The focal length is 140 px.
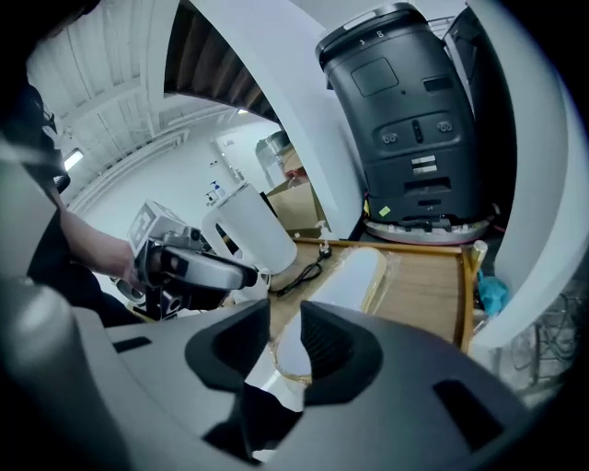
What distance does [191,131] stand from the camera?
227.6 centimetres

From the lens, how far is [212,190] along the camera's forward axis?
2.783 feet

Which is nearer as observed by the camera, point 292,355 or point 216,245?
point 292,355

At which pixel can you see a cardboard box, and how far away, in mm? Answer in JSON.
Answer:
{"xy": [297, 207], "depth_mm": 830}

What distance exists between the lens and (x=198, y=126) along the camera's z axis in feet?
7.67

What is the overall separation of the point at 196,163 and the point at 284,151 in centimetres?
244.8

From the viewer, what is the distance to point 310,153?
578 mm

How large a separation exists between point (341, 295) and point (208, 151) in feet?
11.91

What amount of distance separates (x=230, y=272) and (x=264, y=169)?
205.4cm

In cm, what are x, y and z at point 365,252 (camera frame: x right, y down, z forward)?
(16.6, 3.7, 27.4)

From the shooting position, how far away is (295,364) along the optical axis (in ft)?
0.50

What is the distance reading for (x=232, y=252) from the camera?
0.56 m

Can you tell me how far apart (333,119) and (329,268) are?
2.841ft

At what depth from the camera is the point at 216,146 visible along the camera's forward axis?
2.70 m

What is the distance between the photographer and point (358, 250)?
0.29m

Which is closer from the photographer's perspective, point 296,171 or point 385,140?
point 385,140

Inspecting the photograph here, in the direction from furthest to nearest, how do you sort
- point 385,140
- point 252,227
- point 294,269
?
point 385,140 > point 294,269 > point 252,227

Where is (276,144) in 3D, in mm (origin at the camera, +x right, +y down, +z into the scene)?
(-152, -1165, 1610)
